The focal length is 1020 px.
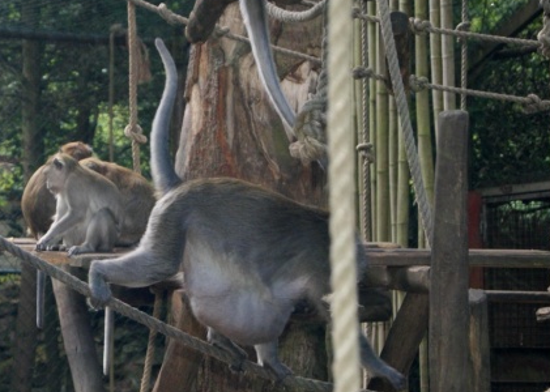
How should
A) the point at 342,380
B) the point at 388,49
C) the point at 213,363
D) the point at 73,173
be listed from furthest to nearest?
1. the point at 73,173
2. the point at 213,363
3. the point at 388,49
4. the point at 342,380

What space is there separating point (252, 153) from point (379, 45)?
0.83 meters

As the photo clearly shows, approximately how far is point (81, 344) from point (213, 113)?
49.6 inches

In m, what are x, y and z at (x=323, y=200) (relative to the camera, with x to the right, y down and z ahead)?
(0.22, 0.02, 4.64)

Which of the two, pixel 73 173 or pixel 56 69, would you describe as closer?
pixel 73 173

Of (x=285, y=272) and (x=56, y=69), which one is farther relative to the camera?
(x=56, y=69)

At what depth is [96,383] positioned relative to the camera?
4.67m

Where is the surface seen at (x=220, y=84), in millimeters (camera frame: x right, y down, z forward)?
(-256, -521, 4745)

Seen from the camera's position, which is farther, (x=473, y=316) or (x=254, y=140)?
(x=254, y=140)

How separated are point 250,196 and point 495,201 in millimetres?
3499

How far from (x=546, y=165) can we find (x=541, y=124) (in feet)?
0.93

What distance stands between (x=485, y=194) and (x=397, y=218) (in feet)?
6.46

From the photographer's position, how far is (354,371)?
2.79 feet

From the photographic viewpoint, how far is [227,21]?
15.6 ft

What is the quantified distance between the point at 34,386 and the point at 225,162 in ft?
12.0

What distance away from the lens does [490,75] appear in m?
7.14

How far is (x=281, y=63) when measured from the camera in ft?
15.4

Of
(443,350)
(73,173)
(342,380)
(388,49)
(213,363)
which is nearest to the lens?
(342,380)

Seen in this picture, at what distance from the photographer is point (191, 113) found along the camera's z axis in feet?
15.9

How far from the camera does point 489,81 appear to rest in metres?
7.16

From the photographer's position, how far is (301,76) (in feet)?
15.4

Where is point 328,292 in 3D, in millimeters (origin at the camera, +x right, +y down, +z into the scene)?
(183, 330, 3519)

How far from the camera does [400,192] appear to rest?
4862mm
